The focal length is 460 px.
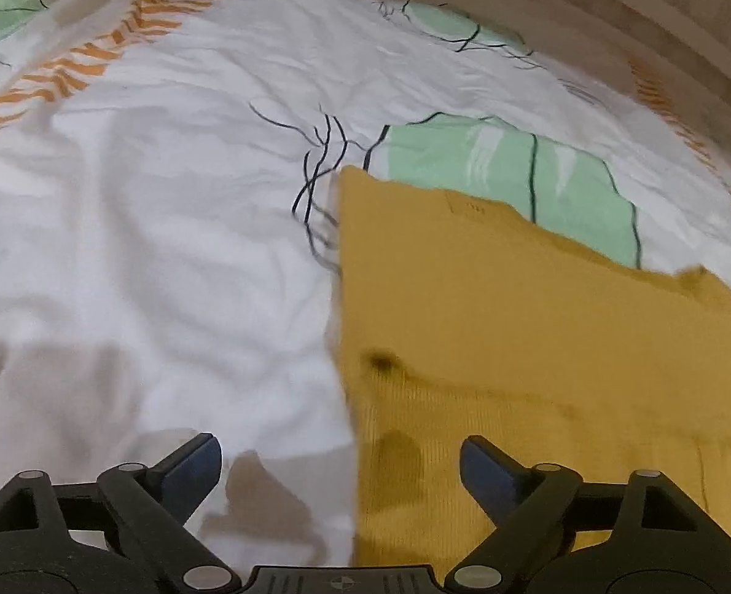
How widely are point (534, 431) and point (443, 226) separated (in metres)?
0.129

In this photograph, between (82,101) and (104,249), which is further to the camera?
(82,101)

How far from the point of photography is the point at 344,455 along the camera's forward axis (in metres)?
0.157

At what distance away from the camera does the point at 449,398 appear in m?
0.179

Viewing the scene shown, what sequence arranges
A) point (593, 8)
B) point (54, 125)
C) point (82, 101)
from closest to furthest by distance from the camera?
1. point (54, 125)
2. point (82, 101)
3. point (593, 8)

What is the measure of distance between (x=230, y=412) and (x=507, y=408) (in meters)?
0.112

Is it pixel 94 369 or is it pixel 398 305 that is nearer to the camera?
pixel 94 369

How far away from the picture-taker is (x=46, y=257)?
176mm

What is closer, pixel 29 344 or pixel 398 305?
pixel 29 344

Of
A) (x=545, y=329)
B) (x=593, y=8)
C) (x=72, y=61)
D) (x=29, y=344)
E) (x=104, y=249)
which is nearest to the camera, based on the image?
(x=29, y=344)

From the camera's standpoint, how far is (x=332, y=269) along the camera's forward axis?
220 millimetres

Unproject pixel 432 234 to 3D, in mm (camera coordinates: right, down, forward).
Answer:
(36, -34, 248)

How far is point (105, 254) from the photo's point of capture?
18.6cm

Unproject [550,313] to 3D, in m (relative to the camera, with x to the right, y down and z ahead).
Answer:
(0.098, 0.007, 0.230)

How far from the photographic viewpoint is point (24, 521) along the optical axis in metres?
0.067

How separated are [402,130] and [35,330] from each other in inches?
10.95

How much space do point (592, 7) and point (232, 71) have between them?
3.033 feet

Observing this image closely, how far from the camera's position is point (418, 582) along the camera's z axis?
0.188ft

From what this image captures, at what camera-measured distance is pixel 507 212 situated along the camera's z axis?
11.83 inches

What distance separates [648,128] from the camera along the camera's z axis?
54.5cm

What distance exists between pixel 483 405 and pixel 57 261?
0.657ft

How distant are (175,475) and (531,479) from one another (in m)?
0.085

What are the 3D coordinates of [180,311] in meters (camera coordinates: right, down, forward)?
(-0.076, 0.005, 0.179)
